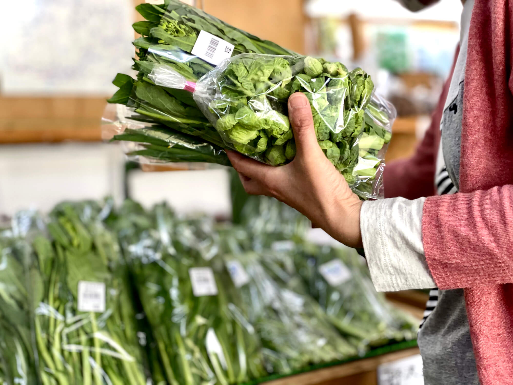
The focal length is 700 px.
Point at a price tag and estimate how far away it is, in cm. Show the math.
Pixel: (211, 48)
Edge pixels: (194, 43), (230, 54)
Apparent span = sqrt((230 - 194)^2 + (54 - 43)^2) = 38 px
Physical span: about 4.0 cm
Distance from the camera = focal length * physical span / apparent span = 700 * 4.0 / 38 = 73.7 cm
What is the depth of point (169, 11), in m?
0.733
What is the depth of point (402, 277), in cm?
70.7
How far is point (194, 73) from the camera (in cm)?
72.7
